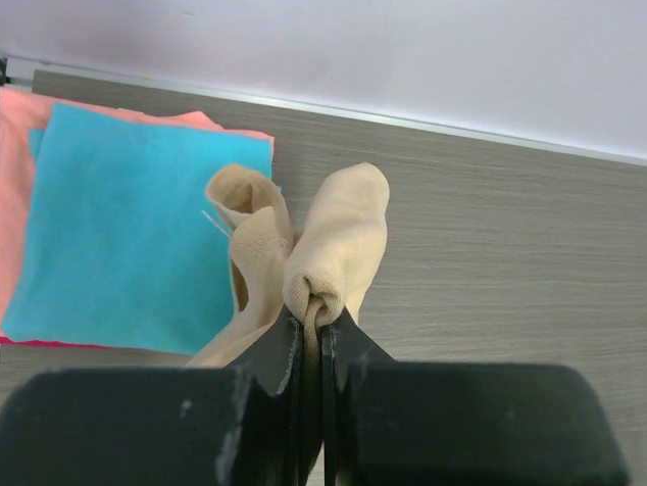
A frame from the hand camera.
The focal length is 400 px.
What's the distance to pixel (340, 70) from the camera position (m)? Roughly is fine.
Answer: Roughly 0.44 metres.
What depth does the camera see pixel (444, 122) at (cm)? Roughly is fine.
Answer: Roughly 56 centimetres.
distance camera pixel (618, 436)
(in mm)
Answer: Roughly 575 millimetres.
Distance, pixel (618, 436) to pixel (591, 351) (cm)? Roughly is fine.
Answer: Roughly 13 centimetres.
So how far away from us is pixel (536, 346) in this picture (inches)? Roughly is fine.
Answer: Roughly 22 inches.
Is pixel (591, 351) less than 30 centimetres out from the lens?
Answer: No.
